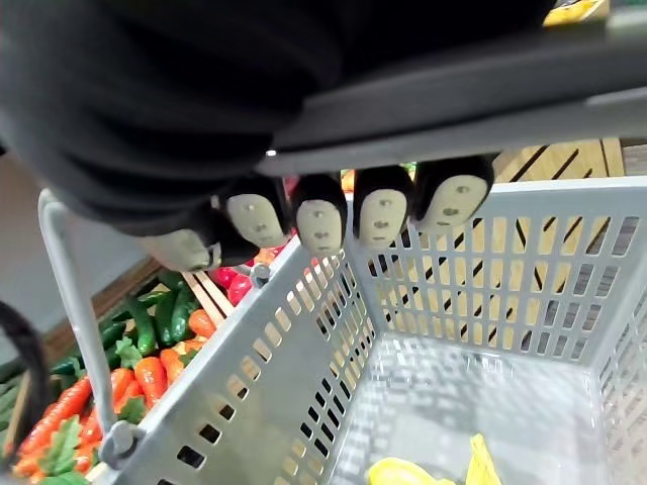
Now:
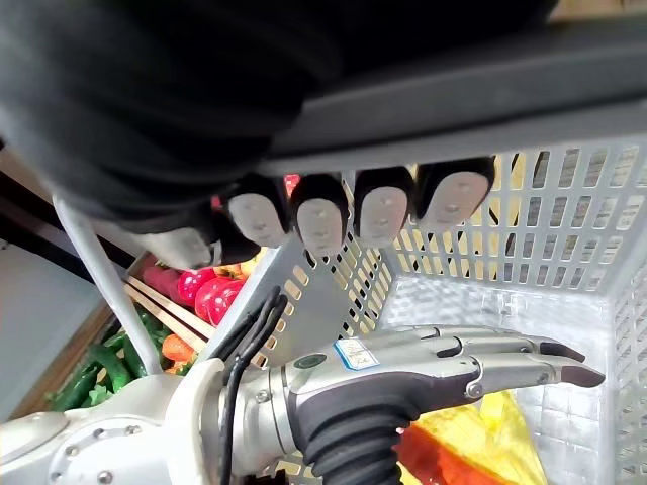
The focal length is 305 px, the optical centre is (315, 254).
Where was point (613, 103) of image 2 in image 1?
on the gripper
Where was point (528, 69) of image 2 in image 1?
on the gripper
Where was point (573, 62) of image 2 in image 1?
on the gripper
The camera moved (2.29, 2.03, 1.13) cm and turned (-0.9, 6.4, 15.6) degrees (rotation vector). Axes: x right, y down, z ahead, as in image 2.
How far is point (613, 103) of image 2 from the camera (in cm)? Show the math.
In image 1: it moves with the camera, so can't triangulate
Depth by eye ≈ 5.2 cm
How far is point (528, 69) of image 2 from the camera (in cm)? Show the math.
In image 1: it moves with the camera, so can't triangulate
Depth by eye ≈ 4.9 cm
